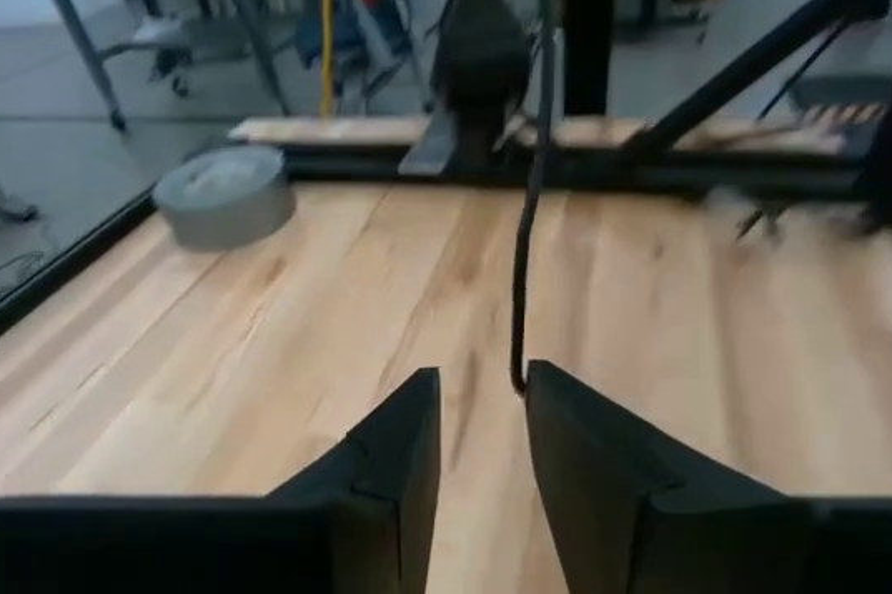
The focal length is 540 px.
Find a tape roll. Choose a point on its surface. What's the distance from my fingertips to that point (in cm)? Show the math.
Where the fingertips would meet: pixel (485, 393), depth ≈ 11.0 cm
Tape roll: pixel (222, 197), depth ≈ 54.8 cm
Ahead = object depth − fingertip depth = 54.8 − 11.0 = 43.8 cm
Right of the fingertips ≈ -22.7 cm
Down from the fingertips ≈ -12.3 cm
Total distance = √(ahead² + right² + down²) = √(43.8² + (-22.7)² + (-12.3)²) = 50.8 cm
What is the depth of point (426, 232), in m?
0.543
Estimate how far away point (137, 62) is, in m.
3.964
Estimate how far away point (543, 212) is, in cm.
54.7
